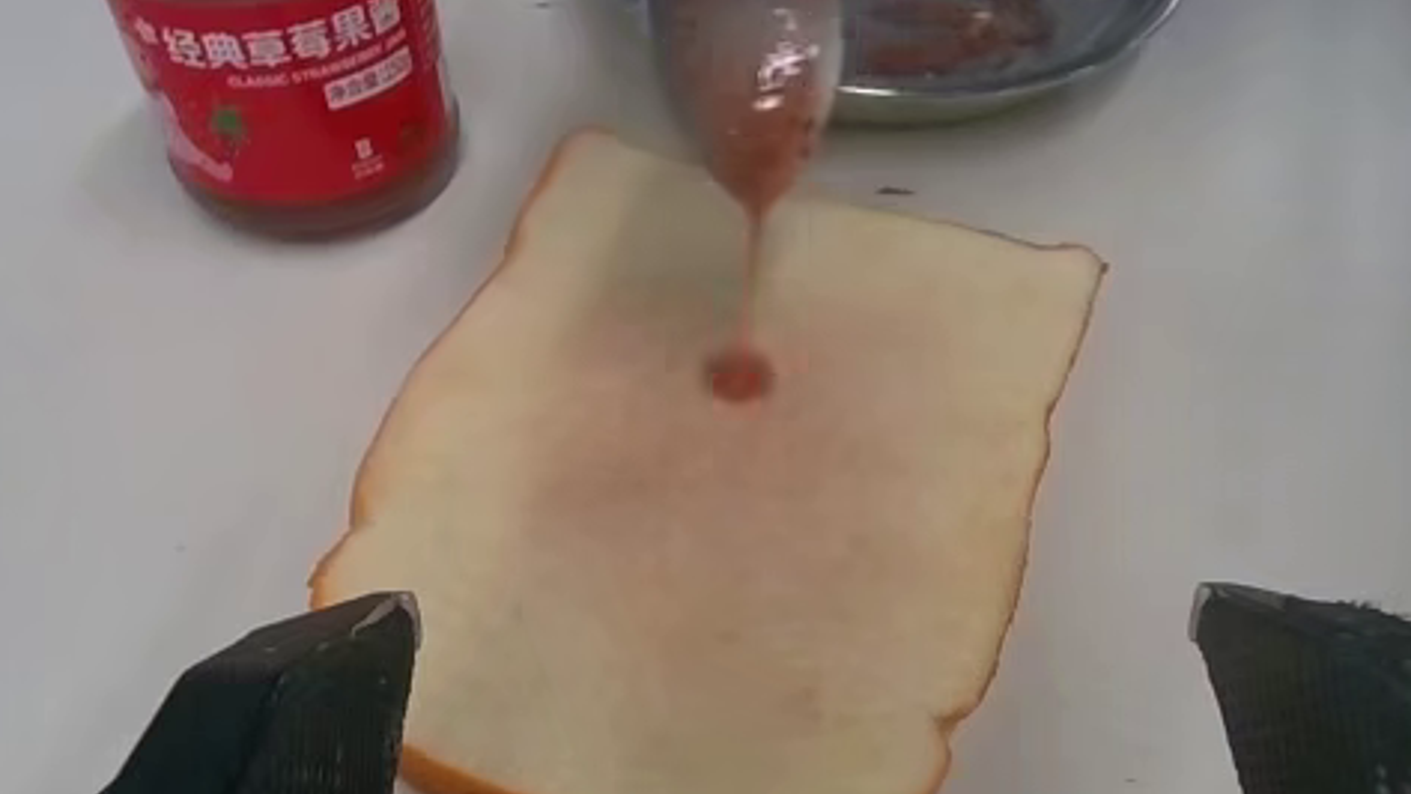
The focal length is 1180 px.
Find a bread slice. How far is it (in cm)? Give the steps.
Location: (717, 619)
Endpoints: (378, 436), (1016, 602)
Apparent span = √((1016 − 378)² + (602 − 436)²) = 659 px
Real span ≈ 10.3 cm
Depth = focal length × real span / apparent span = 1180 × 10.3 / 659 = 18.4 cm
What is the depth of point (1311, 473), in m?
0.205
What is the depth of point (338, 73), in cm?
20.6
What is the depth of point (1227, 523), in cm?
19.8
